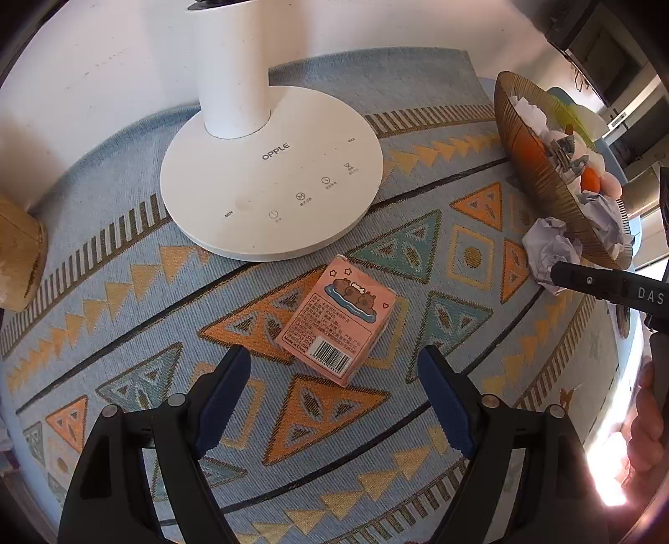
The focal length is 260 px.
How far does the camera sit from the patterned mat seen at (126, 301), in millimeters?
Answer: Roughly 127 mm.
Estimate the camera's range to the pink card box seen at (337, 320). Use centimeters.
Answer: Somewhere near 12.6 cm.
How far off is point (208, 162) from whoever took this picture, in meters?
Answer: Looks like 0.141 m.
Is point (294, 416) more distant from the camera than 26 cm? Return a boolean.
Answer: False
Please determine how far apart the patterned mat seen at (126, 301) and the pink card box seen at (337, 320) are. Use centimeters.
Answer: Approximately 13.6 cm.
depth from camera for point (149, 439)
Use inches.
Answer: Maybe 2.2 in.
